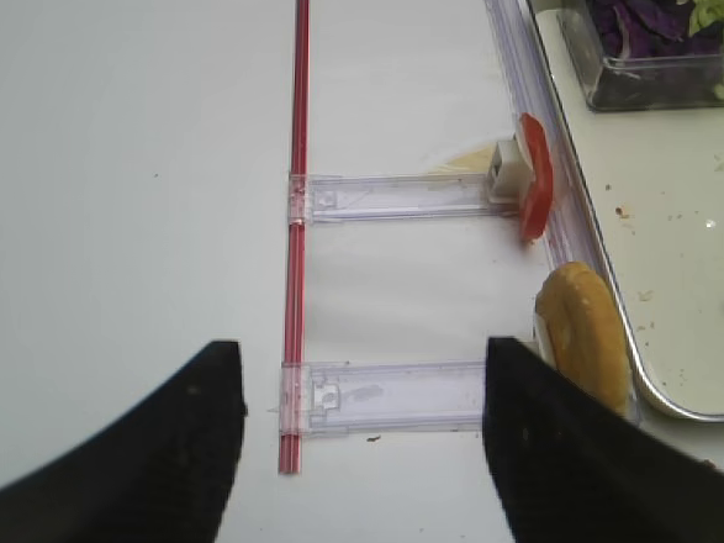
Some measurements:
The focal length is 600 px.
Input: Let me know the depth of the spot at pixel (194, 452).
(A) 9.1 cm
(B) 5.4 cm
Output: A
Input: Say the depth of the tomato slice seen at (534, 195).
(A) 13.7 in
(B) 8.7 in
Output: A
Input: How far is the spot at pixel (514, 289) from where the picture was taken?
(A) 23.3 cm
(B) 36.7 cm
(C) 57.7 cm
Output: B
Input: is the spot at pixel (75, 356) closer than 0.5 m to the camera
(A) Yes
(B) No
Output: A
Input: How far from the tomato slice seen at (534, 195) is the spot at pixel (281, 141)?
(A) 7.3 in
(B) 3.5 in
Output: A
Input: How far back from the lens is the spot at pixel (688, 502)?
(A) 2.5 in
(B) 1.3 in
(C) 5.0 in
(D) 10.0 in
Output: A
